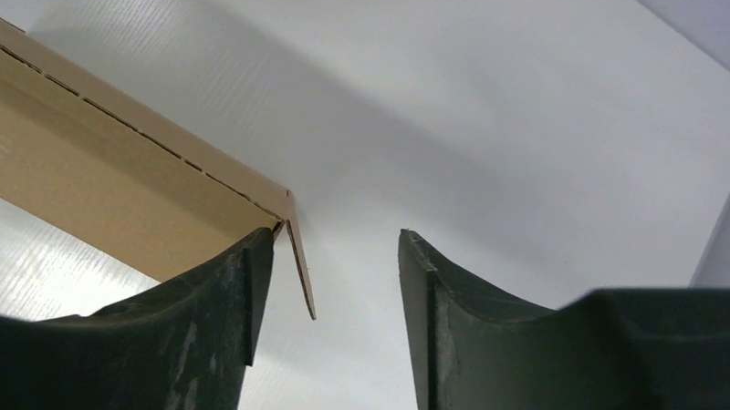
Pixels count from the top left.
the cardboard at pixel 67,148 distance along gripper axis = 3.9 centimeters
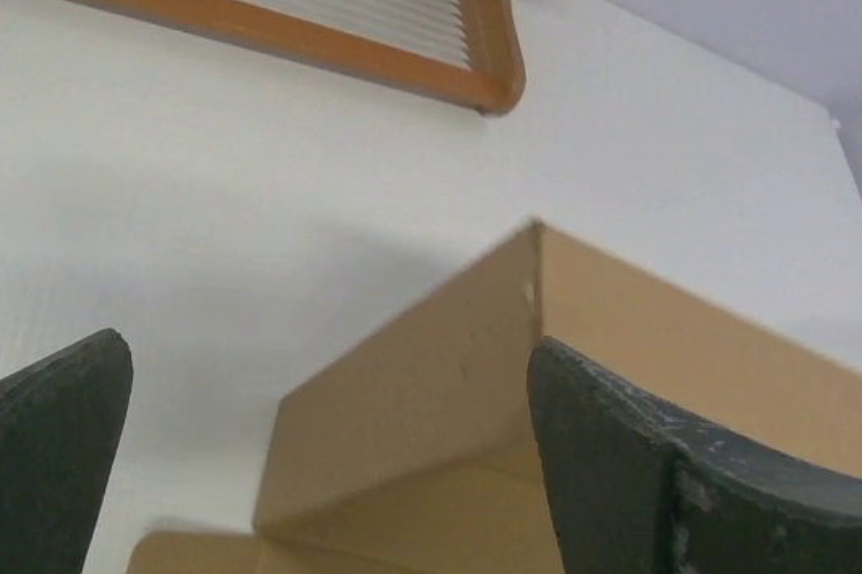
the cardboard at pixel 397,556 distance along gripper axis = 1.7 centimeters
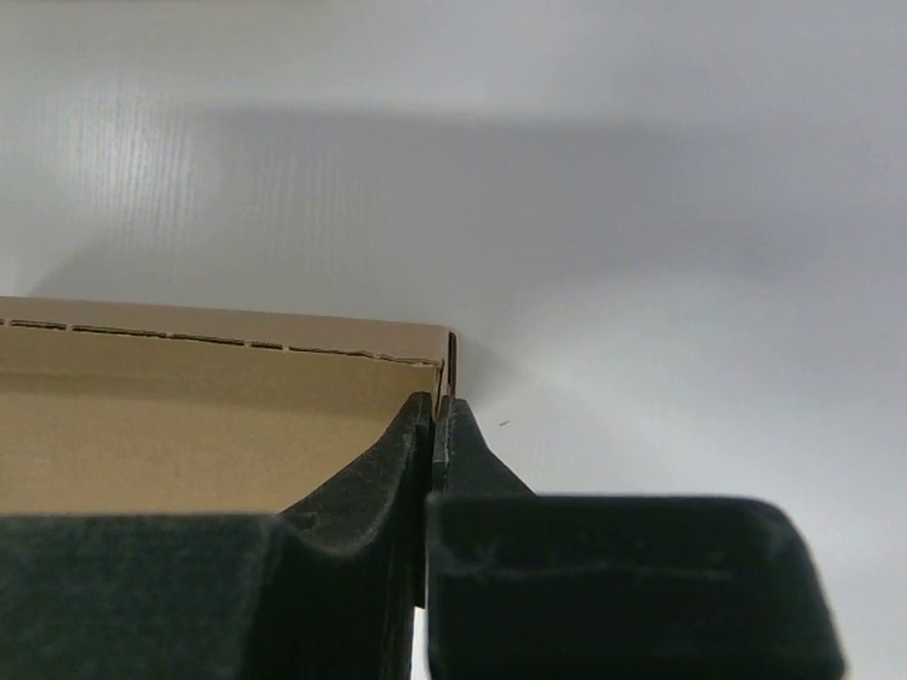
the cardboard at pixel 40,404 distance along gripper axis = 1.5 centimeters
